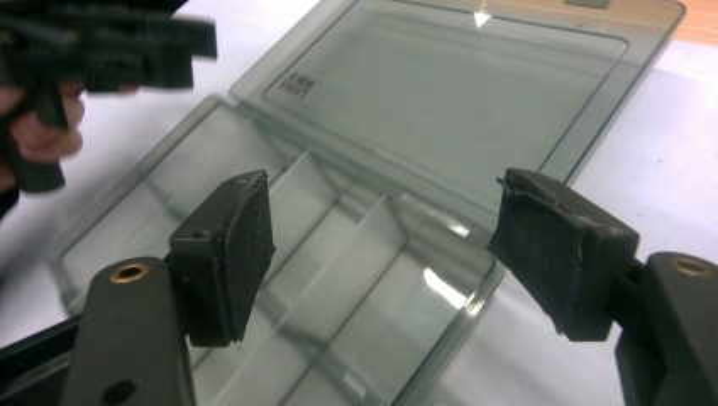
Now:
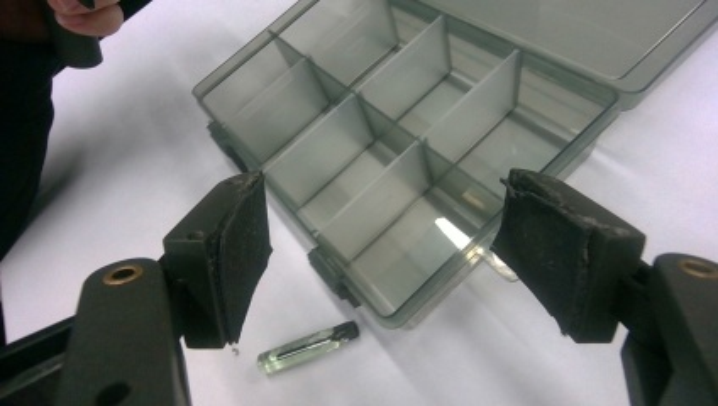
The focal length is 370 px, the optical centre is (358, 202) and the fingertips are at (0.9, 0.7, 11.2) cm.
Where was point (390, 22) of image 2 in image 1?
[271, 148]
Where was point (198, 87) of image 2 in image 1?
[52, 252]
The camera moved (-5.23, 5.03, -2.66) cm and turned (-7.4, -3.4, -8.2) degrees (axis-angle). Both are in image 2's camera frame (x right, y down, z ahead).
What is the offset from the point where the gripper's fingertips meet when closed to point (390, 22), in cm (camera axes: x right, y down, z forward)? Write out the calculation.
In image 1: (271, 148)
Lens distortion: small
With the camera's turn undone = (271, 148) rotated by (7.4, 3.4, 8.2) degrees = (304, 88)
Disparity in x = 304 - 390 = -86 px
Pixels from centre = 304 - 358 = -54 px
Depth = (focal length · move right - pixels from centre · move ahead) / disparity = (370 · (-5.23) - (-54) · (-2.66)) / (-86) = (-1935.1 - 143.64) / (-86) = -2078.74 / (-86) = 24.2 cm
Right of the camera = (x - centre x) · depth / focal length = (390 - 358) · 24.2 / 370 = 2.1 cm
Down from the camera = (y - centre y) · depth / focal length = (22 - 202) · 24.2 / 370 = -11.8 cm
From the fingertips = (right, down, depth) - fingertips = (2.1, -11.8, 24.2) - (0.9, 0.7, 11.2) = (1.2, -12.5, 13.0) cm
Between the fingers? no
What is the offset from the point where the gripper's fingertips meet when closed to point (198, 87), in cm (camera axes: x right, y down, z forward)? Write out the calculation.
In image 1: (52, 252)
Lens distortion: small
With the camera's turn undone = (52, 252) rotated by (7.4, 3.4, 8.2) degrees = (87, 162)
Disparity in x = 87 - 198 = -111 px
Pixels from centre = 87 - 358 = -271 px
Depth = (focal length · move right - pixels from centre · move ahead) / disparity = (370 · (-5.23) - (-271) · (-2.66)) / (-111) = (-1935.1 - 720.86) / (-111) = -2655.96 / (-111) = 23.9 cm
Right of the camera = (x - centre x) · depth / focal length = (198 - 358) · 23.9 / 370 = -10.3 cm
Down from the camera = (y - centre y) · depth / focal length = (87 - 202) · 23.9 / 370 = -7.4 cm
From the fingertips = (right, down, depth) - fingertips = (-10.3, -7.4, 23.9) - (0.9, 0.7, 11.2) = (-11.2, -8.1, 12.7) cm
Between the fingers? no
